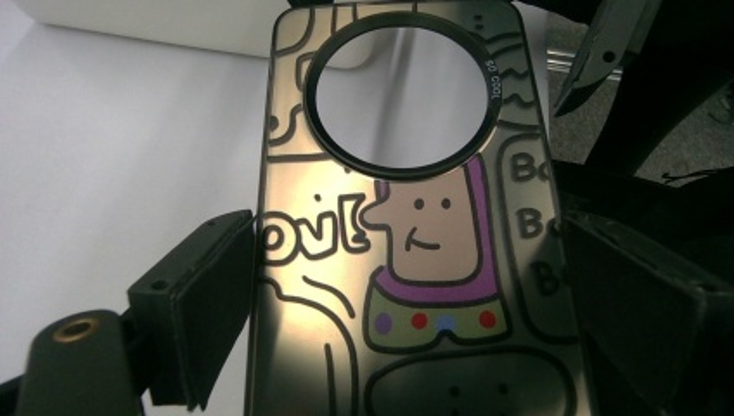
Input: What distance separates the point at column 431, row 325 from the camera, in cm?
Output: 8.0 centimetres
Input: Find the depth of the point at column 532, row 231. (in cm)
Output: 8.6 centimetres
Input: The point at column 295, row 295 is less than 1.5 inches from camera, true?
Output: no
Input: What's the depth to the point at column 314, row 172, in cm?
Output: 9.3 centimetres
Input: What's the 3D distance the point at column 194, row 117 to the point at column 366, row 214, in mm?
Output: 207 millimetres
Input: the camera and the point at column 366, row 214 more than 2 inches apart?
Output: yes
